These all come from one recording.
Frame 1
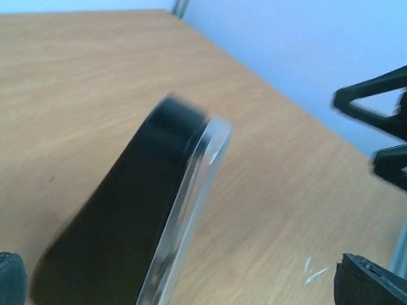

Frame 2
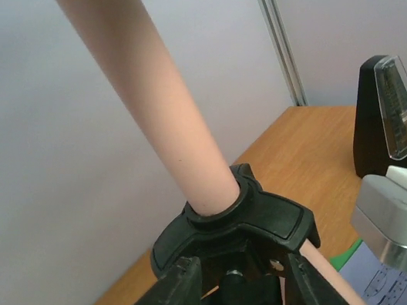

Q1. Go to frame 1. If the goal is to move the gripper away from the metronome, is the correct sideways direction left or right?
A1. right

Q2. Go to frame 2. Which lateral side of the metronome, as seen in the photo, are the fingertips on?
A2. left

